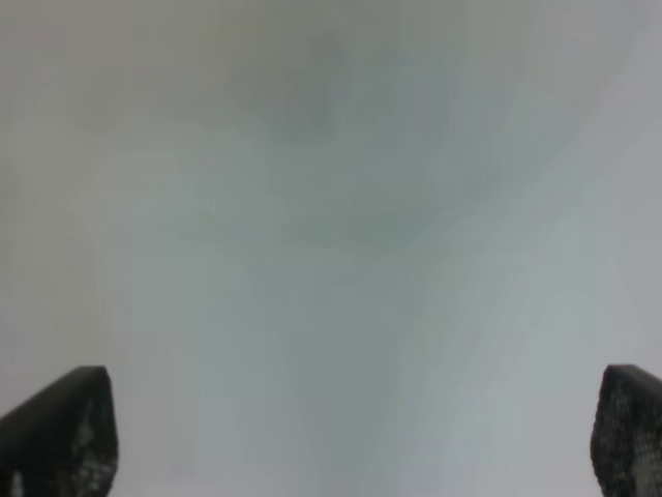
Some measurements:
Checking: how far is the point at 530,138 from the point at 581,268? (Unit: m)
About 0.063 m.

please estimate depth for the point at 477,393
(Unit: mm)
About 292 mm.

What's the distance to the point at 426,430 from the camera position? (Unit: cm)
About 29.7 cm.

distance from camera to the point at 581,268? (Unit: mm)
About 278 mm.

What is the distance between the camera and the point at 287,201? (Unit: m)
About 0.274 m.

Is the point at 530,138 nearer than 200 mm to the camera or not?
No.

